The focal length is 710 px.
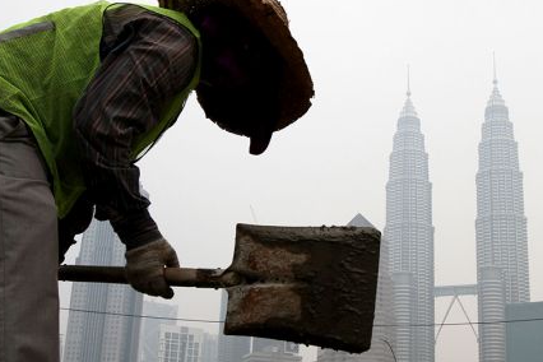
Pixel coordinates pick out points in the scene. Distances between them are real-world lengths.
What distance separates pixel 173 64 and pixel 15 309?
91cm

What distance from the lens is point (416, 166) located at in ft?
189

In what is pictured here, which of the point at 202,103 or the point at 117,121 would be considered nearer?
the point at 117,121

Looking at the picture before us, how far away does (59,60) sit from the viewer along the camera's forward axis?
93.2 inches

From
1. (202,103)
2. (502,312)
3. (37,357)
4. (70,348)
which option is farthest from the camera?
(502,312)

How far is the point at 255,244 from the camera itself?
8.31 feet

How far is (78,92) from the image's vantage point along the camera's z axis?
7.74 feet

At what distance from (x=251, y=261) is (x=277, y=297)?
0.16 metres

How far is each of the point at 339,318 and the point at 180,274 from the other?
1.89ft

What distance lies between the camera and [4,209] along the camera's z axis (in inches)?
83.7

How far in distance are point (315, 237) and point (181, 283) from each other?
1.63ft

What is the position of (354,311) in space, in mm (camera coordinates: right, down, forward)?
(298, 465, 2489)

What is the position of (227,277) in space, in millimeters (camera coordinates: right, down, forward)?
(-151, 338, 2491)

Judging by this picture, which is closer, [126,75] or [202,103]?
[126,75]

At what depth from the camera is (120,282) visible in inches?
104

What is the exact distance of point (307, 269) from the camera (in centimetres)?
250

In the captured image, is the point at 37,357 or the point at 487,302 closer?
the point at 37,357

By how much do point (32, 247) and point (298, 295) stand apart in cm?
88

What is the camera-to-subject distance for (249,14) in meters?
2.59

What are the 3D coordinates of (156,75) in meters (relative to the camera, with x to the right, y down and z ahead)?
(-0.36, -0.33, 2.33)

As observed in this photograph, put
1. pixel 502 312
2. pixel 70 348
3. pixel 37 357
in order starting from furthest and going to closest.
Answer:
pixel 502 312, pixel 70 348, pixel 37 357

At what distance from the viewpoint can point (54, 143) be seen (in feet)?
7.82

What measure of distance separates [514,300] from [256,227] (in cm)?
5385
